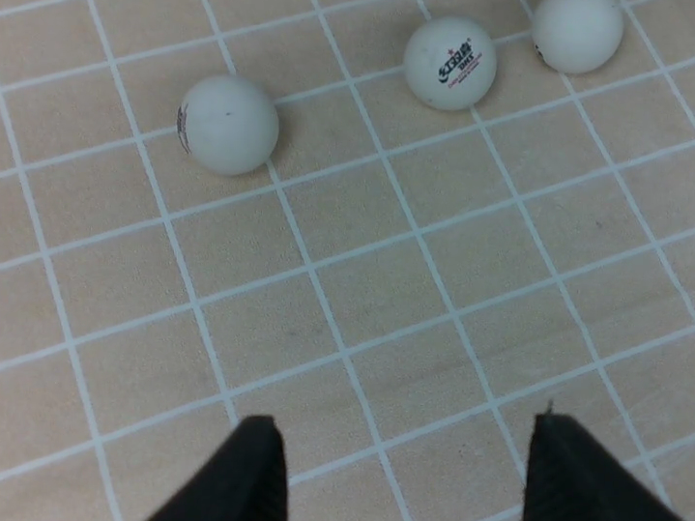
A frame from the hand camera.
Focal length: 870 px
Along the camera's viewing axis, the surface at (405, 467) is 13 in out.
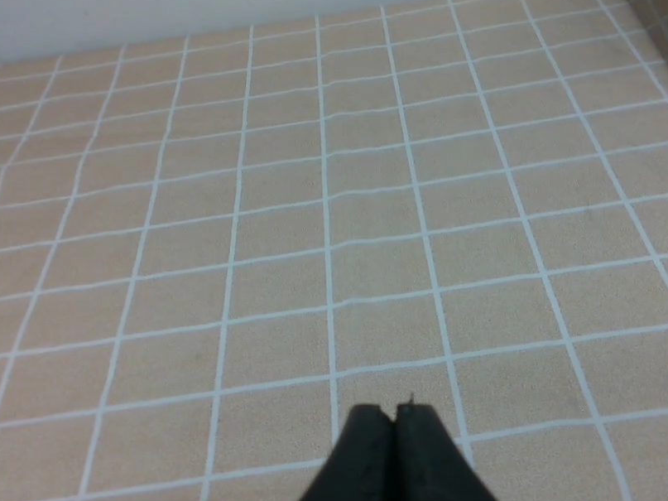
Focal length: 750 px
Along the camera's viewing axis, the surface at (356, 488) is 3 in out.
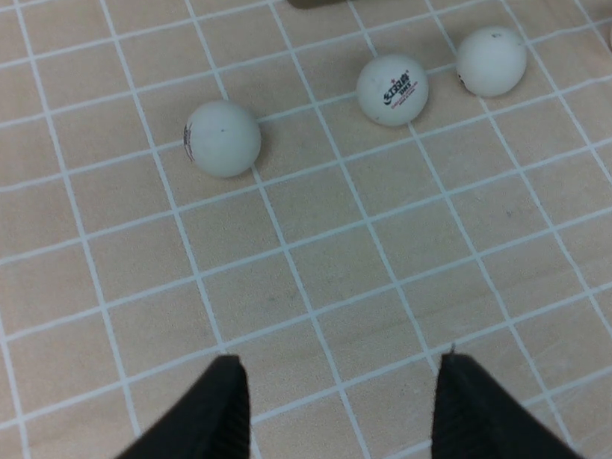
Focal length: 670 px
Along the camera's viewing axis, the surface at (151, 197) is 14 in out.
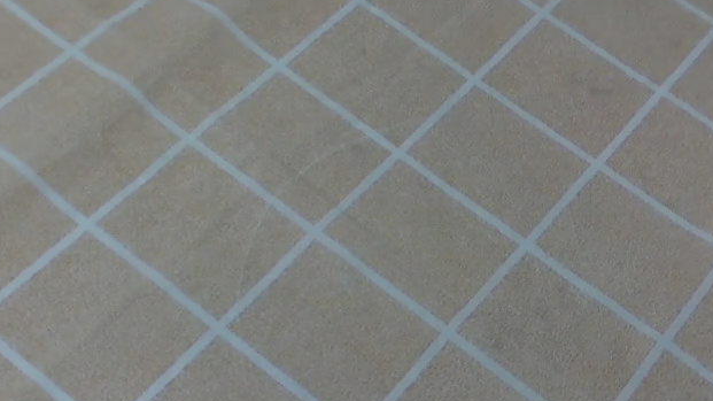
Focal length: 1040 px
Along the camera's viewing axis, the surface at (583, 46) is 14 in out.
